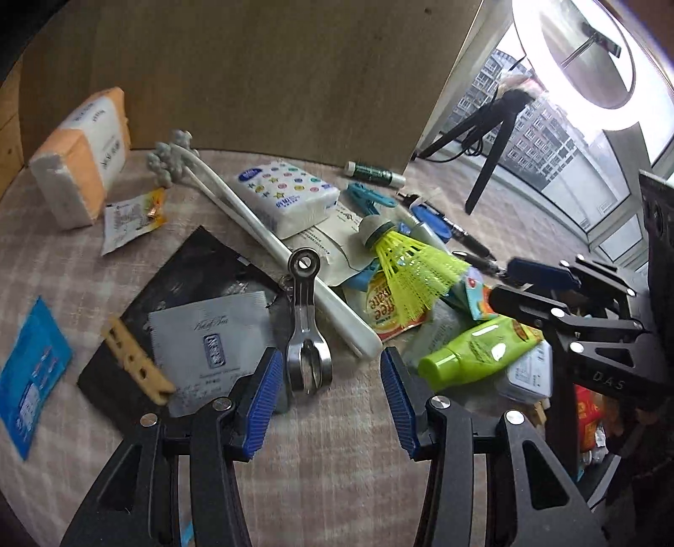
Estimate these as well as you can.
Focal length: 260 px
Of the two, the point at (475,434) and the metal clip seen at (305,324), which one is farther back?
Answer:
metal clip seen at (305,324)
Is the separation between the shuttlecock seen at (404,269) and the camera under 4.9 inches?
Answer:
nope
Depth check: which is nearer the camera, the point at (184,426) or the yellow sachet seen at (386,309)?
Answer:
point at (184,426)
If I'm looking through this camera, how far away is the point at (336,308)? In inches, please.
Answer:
6.3
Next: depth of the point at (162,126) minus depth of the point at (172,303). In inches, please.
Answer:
2.0
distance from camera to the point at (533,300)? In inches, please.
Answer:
4.6
